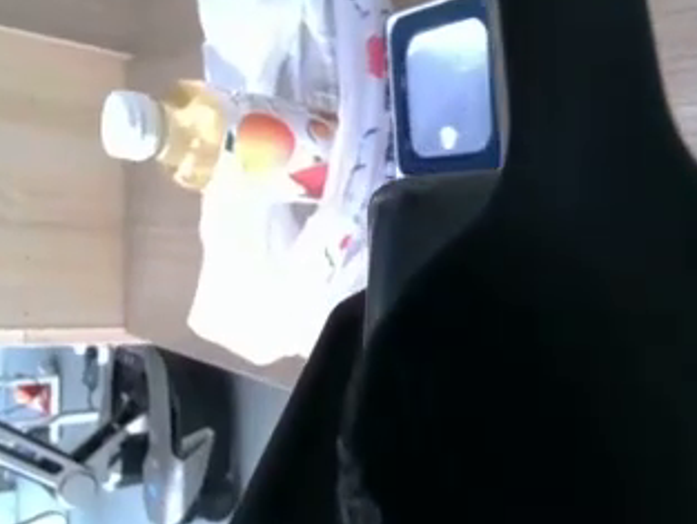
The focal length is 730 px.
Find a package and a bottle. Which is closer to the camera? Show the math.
Package: pixel (290, 5), depth ≈ 50.1 cm
Bottle: pixel (212, 132), depth ≈ 44.1 cm
Compare the depths: 44.1 < 50.1
Answer: bottle
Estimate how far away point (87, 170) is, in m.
0.85
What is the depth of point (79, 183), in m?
0.85
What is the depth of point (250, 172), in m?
0.46
